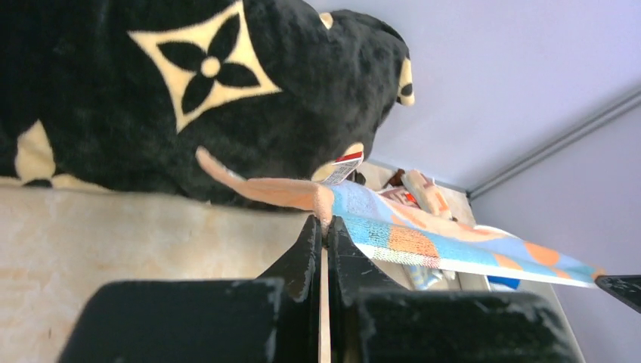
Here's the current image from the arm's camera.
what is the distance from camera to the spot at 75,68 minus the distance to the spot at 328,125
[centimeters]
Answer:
-12.9 cm.
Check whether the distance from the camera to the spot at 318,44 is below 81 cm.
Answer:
Yes.
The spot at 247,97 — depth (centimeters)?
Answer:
38.3 cm.
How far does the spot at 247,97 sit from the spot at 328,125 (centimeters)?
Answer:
11.5 cm.
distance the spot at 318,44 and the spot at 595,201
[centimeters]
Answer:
76.5 cm.
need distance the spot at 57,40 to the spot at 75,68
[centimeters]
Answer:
2.6 cm.
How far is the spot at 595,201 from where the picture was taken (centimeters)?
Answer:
76.1 cm.
